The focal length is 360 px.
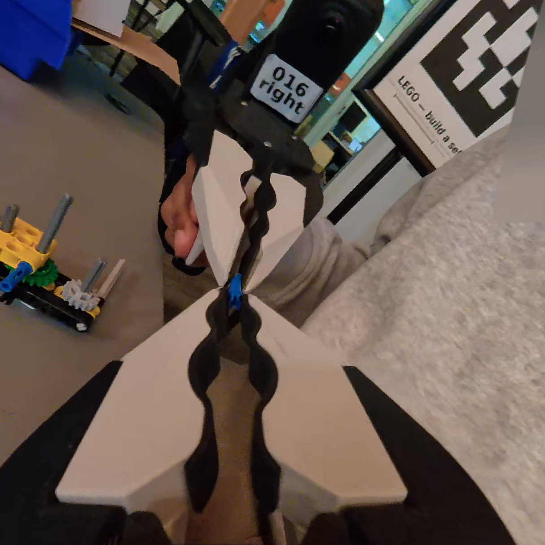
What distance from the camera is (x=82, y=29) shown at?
0.374m

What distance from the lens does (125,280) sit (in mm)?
235

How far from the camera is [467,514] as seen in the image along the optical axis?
59mm

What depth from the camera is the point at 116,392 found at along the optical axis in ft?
0.260

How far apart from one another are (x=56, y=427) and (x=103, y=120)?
40.3 cm

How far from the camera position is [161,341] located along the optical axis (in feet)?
0.324

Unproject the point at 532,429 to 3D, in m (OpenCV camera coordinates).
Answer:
(0.126, 0.080, 0.178)

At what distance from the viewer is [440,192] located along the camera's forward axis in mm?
343

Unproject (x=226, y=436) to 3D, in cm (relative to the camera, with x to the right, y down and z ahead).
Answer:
(-2.8, 10.0, 20.0)

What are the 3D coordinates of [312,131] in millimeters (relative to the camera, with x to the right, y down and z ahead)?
(376, -1370, 4075)

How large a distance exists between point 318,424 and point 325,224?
0.316m

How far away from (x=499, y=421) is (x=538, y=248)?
0.348ft

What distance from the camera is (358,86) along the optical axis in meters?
0.661

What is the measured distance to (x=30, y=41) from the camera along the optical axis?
1.036 ft

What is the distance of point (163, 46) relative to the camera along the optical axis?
2146 mm
